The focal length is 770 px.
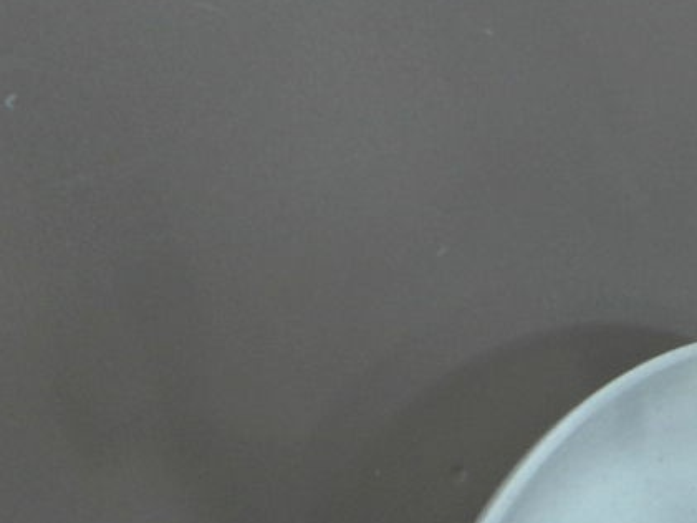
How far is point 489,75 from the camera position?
0.20m

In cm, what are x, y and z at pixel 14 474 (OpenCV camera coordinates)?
(-6.4, 4.1, 15.7)

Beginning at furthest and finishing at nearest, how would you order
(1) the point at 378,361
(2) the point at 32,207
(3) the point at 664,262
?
1. (3) the point at 664,262
2. (1) the point at 378,361
3. (2) the point at 32,207

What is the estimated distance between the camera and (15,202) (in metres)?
0.16

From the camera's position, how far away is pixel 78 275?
0.16 m

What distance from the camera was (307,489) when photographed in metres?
0.17

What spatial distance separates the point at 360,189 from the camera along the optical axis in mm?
183

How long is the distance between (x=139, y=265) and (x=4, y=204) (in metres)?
0.03

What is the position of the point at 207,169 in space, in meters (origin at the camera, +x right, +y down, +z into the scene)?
(-0.031, -0.020, 0.172)

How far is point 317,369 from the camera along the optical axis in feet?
0.58

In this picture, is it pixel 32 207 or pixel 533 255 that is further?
pixel 533 255

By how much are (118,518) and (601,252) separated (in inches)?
5.22

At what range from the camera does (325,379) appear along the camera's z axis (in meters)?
0.18

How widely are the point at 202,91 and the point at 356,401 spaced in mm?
78

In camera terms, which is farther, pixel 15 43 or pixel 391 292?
pixel 391 292

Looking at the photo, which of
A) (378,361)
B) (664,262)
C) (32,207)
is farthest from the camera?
(664,262)

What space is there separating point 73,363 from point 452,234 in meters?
0.09

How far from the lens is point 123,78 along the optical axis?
16.8 centimetres

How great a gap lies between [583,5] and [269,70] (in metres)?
0.09

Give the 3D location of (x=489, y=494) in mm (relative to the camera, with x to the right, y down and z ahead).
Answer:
(34, 56, 188)

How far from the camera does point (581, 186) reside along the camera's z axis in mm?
202

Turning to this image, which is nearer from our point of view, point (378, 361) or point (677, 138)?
point (378, 361)

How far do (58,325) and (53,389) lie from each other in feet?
0.04
